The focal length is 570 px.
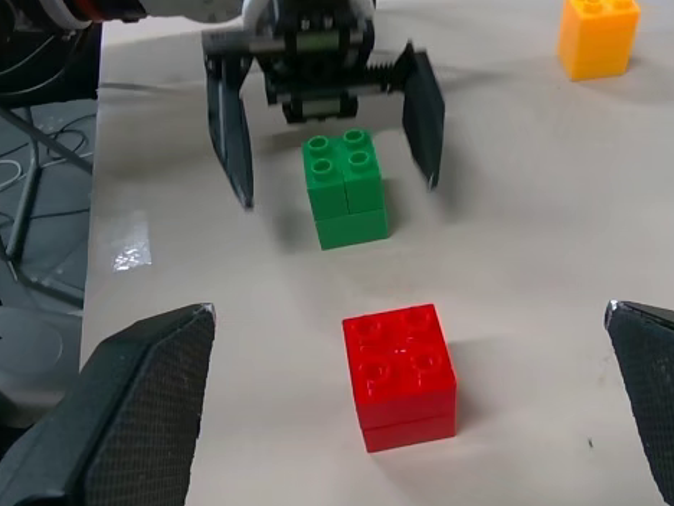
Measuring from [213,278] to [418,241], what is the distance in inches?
3.66

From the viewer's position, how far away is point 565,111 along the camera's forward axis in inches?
11.88

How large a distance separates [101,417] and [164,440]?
0.014 meters

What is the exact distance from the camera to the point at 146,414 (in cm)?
7.0

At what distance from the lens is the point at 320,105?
28.0cm

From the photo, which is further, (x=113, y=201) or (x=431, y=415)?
(x=113, y=201)

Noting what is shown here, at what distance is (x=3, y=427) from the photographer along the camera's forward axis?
34.3 cm

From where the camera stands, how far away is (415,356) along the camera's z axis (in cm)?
17.4

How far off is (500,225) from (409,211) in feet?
0.139

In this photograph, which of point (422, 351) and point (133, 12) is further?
point (133, 12)

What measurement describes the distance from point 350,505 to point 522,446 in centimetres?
6.0

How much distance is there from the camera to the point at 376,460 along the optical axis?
19.1 cm

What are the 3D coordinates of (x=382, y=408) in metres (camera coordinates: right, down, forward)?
(0.014, 0.047, 0.171)

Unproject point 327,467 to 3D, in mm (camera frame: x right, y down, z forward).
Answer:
(-3, 73, 191)

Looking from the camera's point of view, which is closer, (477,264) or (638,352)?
(638,352)

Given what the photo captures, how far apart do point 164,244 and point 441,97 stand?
0.488 ft

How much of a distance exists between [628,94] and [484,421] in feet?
0.708

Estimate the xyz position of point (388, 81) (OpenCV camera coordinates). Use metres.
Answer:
(0.025, -0.084, 0.278)

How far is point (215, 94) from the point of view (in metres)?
0.259

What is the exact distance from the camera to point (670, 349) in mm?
80

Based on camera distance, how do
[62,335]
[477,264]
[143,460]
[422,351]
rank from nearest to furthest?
[143,460] → [422,351] → [477,264] → [62,335]

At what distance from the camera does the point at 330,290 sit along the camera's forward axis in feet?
0.793

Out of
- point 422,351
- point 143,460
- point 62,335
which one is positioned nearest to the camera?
point 143,460
